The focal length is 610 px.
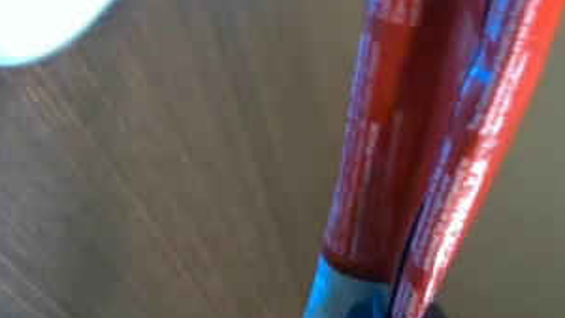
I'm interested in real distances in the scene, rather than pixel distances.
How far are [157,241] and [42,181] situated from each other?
0.214ft

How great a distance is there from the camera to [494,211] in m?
0.42

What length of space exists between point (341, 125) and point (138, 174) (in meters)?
0.15

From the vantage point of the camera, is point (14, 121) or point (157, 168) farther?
point (157, 168)

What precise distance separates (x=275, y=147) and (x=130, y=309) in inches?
3.87

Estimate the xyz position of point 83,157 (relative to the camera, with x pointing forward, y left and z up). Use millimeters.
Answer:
(220, 65, 1)

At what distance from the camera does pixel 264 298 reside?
35.4cm

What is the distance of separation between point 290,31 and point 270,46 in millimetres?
15

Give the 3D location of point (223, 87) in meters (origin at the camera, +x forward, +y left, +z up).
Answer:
(0.265, 0.024, 0.031)

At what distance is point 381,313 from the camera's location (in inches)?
3.51

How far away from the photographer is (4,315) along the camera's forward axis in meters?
0.22

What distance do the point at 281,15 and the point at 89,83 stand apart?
10.1 centimetres

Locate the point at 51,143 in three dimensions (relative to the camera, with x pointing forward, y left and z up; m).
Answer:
(0.209, 0.071, 0.005)

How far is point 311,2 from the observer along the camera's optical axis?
0.972 ft

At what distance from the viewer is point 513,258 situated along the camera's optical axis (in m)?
0.45

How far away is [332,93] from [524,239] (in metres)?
0.20

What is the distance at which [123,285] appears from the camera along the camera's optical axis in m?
0.26

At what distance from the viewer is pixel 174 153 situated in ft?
0.83

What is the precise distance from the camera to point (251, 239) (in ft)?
1.06
